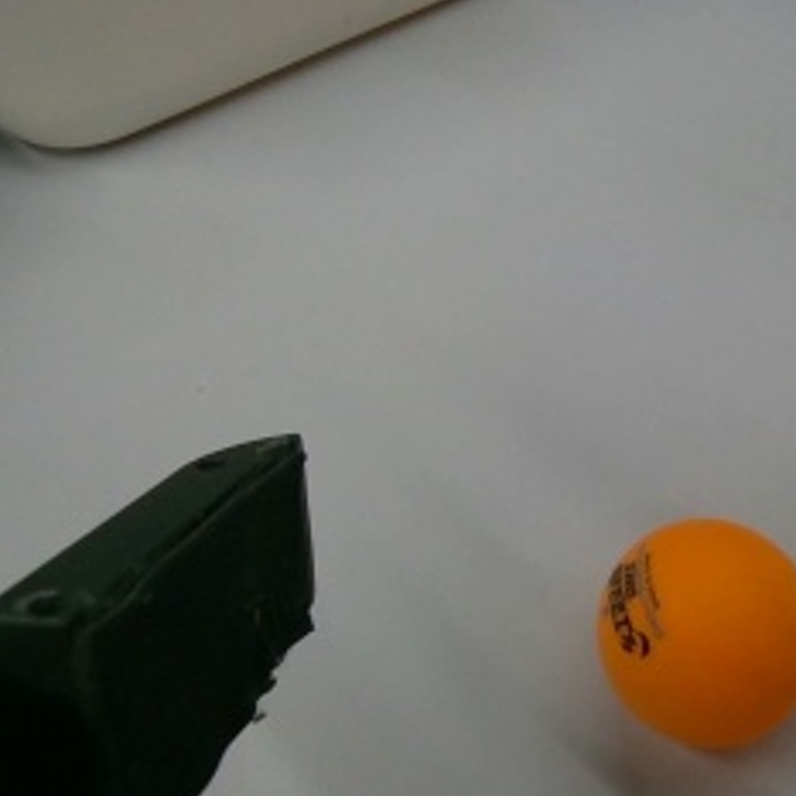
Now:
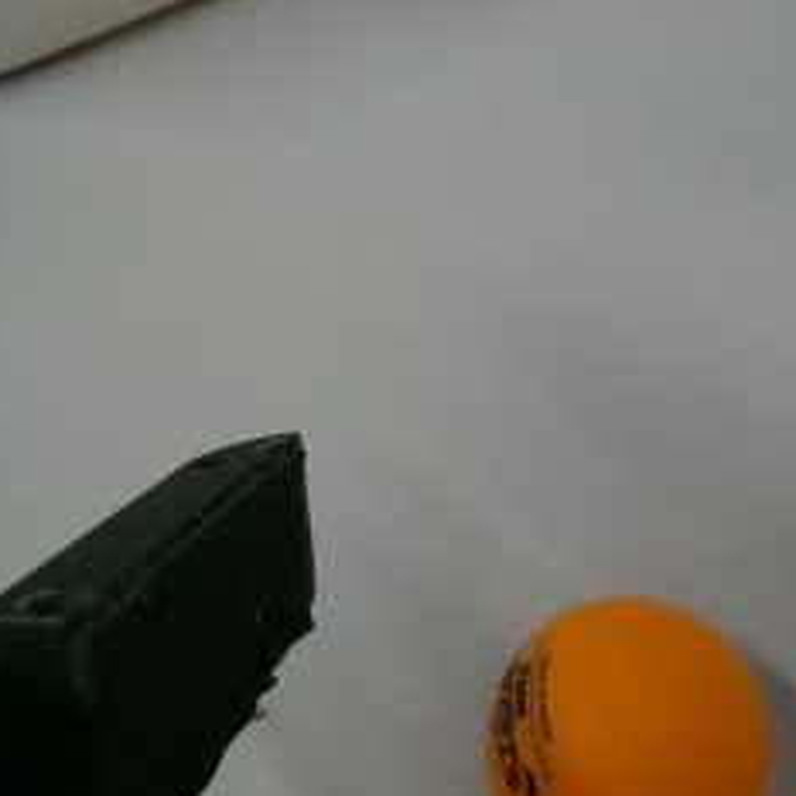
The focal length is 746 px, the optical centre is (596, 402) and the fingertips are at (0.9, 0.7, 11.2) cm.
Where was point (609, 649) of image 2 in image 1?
[697, 547]
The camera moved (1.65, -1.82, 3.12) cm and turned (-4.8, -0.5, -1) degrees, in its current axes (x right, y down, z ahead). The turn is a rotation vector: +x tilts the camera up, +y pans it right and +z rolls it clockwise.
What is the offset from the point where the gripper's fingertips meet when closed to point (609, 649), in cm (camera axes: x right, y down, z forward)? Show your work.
Same point in image 1: (697, 547)
Lens distortion: small
Corrected for the turn = (697, 547) rotated by (4.8, 0.5, 1) degrees = (700, 485)
Parallax in y = 485 − 649 = -164 px
Pixels from centre = 485 − 402 = 83 px
Depth = (focal length × move down − pixels from centre × move ahead) ÷ parallax = (746 × (-1.82) − 83 × 3.12) ÷ (-164) = (-1357.72 − 258.96) ÷ (-164) = -1616.68 ÷ (-164) = 9.9 cm
Right of the camera = (x − centre x) × depth ÷ focal length = (609 − 596) × 9.9 ÷ 746 = 0.2 cm
Down from the camera = (y − centre y) × depth ÷ focal length = (649 − 402) × 9.9 ÷ 746 = 3.3 cm
From the fingertips = (right, down, depth) − fingertips = (0.2, 3.3, 9.9) − (0.9, 0.7, 11.2) = (-0.7, 2.6, -1.3) cm
Would closing now pinch that exact spot? no
